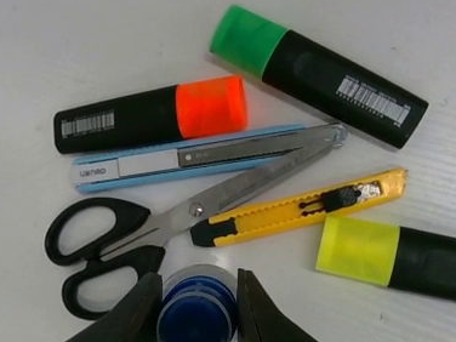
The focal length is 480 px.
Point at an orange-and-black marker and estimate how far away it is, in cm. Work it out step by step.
Pixel: (198, 108)
Endpoints: (145, 93), (153, 143)
Span in the image = sqrt((153 - 145)^2 + (143 - 93)^2) = 51 px
True span: about 2.5 cm
Distance = focal length * true span / span in the image = 480 * 2.5 / 51 = 23.5 cm
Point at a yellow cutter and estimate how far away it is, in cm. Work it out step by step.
Pixel: (260, 220)
Endpoints: (192, 236), (405, 184)
Span in the image = sqrt((405 - 192)^2 + (236 - 184)^2) = 219 px
True span: about 10.2 cm
Distance = focal length * true span / span in the image = 480 * 10.2 / 219 = 22.4 cm
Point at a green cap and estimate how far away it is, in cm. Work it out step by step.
Pixel: (246, 38)
Endpoints: (234, 65), (258, 16)
Span in the image = sqrt((258 - 234)^2 + (65 - 16)^2) = 55 px
True span: about 2.5 cm
Distance = focal length * true span / span in the image = 480 * 2.5 / 55 = 21.8 cm
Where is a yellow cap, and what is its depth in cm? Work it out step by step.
Pixel: (357, 248)
Endpoints: (322, 241), (394, 256)
Span in the image = sqrt((394 - 322)^2 + (256 - 241)^2) = 74 px
True span: about 3.1 cm
Distance = focal length * true span / span in the image = 480 * 3.1 / 74 = 20.1 cm
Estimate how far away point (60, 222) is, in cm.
25.8
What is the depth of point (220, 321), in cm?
11.5
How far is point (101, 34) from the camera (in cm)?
26.6
